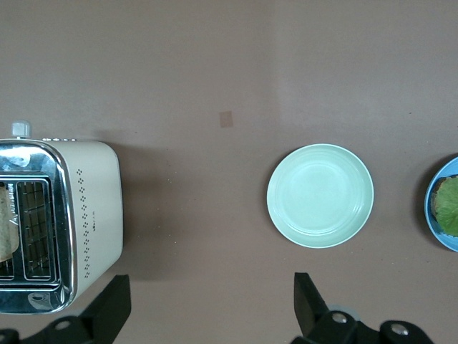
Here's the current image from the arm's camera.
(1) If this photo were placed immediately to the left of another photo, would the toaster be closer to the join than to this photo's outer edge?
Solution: no
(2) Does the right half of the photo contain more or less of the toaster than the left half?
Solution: less
